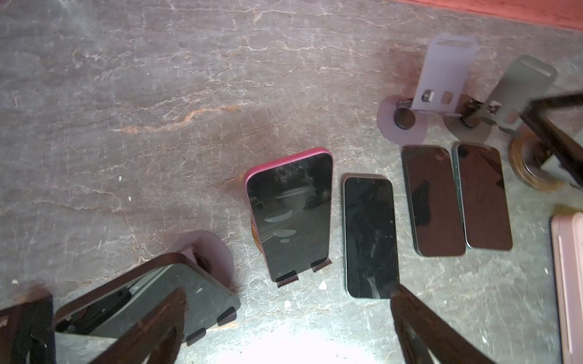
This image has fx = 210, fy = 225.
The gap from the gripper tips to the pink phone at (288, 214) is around 85 mm.
